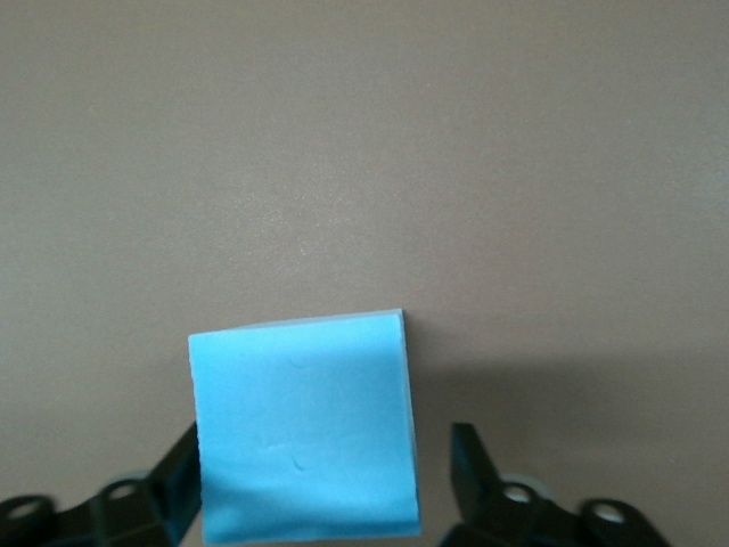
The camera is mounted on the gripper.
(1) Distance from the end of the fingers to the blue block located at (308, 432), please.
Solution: 4.8 centimetres
